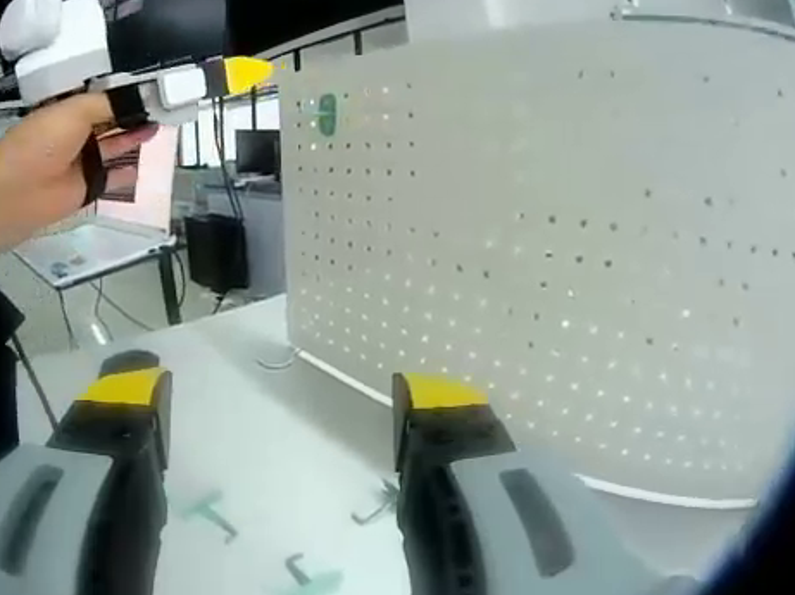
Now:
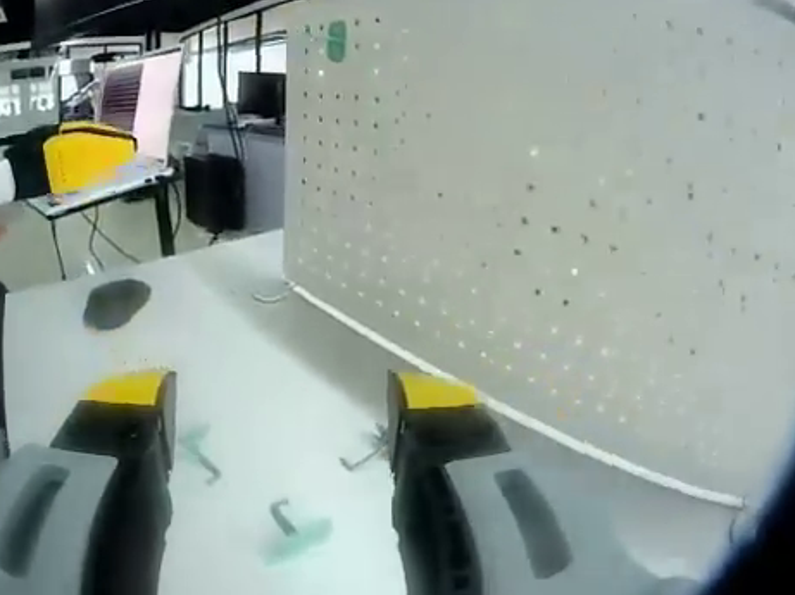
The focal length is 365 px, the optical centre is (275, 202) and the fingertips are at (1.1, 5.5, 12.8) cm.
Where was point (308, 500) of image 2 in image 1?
[321, 554]
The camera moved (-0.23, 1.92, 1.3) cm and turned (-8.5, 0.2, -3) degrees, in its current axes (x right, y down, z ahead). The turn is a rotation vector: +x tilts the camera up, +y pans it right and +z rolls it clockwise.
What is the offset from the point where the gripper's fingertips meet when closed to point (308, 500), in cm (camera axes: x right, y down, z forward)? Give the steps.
Same point in image 1: (321, 554)
Lens distortion: too large to triangulate
Depth ≈ 19.1 cm
Right of the camera ≈ 2.3 cm
Down from the camera ≈ 20.9 cm
Offset = (right, down, depth) - fingertips = (2.3, 20.9, 19.1) - (1.1, 5.5, 12.8) = (1.2, 15.4, 6.3) cm
Between the fingers? no
